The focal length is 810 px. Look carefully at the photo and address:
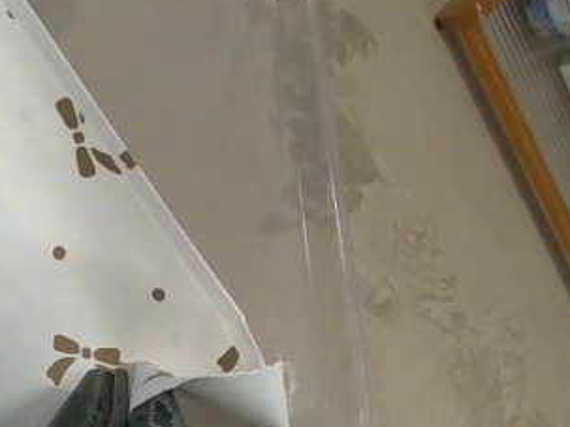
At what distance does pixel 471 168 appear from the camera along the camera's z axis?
1.989 feet

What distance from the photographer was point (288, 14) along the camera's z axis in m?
0.49

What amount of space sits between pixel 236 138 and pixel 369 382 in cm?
17.0

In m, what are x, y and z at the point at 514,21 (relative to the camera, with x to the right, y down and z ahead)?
(0.170, -0.144, 0.648)

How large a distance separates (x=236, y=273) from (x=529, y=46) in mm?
348

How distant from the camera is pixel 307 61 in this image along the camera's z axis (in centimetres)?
49.5

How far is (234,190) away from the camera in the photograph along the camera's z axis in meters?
0.44

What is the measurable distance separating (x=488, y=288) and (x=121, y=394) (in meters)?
0.51

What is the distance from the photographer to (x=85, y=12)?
15.19 inches

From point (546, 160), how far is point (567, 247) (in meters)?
0.07

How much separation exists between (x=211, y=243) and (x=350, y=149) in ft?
0.43

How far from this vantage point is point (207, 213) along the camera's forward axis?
422 mm

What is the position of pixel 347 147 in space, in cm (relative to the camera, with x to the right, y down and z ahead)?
(3.6, -4.0, 51.1)

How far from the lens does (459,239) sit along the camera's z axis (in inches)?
22.96

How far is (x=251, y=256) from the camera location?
1.444 feet

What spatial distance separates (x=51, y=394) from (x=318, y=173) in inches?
13.48

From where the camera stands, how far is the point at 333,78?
1.675 feet

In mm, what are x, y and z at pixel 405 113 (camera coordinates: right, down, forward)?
(77, -66, 559)
